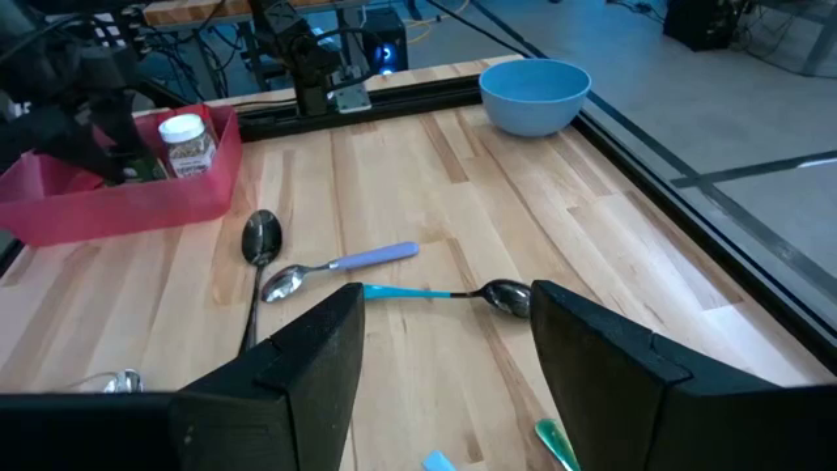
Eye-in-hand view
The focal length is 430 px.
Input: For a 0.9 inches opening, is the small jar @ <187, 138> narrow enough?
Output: no
